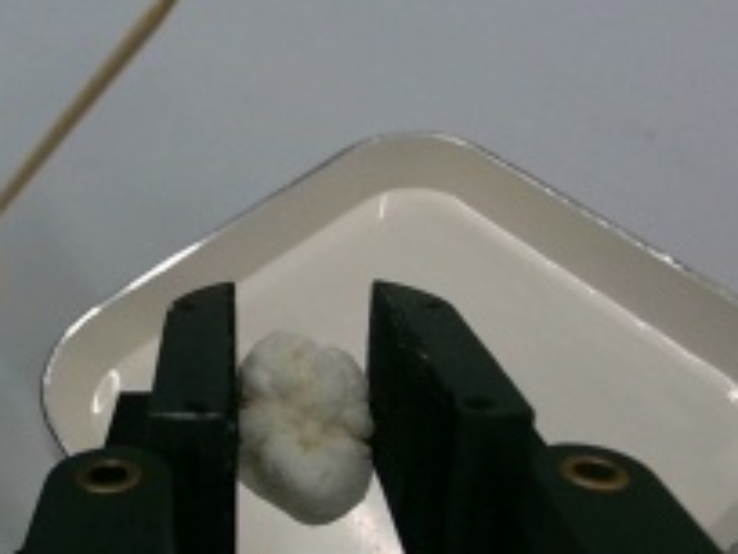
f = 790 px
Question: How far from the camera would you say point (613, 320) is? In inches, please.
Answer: 8.7 in.

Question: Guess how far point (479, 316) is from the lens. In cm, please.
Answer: 22.6 cm.

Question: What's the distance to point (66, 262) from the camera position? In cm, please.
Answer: 25.8 cm.

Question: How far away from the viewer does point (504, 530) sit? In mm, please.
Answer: 72 mm.

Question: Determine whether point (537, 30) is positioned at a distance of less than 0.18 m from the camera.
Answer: Nope.

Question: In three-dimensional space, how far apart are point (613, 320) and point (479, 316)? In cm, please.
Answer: 3.4 cm.

